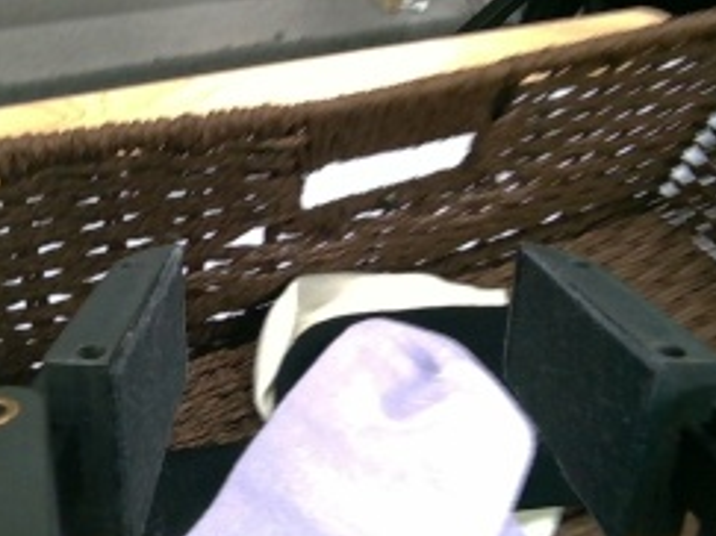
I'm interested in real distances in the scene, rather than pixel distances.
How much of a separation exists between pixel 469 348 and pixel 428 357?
0.028 meters

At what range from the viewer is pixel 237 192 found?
214 mm

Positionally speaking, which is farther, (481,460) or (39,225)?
(481,460)

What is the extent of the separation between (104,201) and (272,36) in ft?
4.716

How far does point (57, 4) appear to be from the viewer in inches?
57.08

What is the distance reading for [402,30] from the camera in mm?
1631

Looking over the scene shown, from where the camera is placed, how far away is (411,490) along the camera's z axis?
0.206 metres

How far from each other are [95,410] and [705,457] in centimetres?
6.5

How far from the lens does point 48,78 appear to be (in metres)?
1.284

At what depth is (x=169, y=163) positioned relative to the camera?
191 mm

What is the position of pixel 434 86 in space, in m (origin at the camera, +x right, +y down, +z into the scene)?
(0.026, -0.063, 0.226)

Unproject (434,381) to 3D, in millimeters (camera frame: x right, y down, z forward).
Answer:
(26, 40, 229)

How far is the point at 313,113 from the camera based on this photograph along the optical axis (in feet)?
0.674

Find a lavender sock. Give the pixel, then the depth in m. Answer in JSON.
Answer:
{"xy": [363, 490], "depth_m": 0.204}

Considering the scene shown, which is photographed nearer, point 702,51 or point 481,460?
point 481,460

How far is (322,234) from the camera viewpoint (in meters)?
0.250

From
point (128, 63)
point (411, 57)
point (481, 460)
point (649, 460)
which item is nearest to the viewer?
point (649, 460)

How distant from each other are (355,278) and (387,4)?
1561 mm
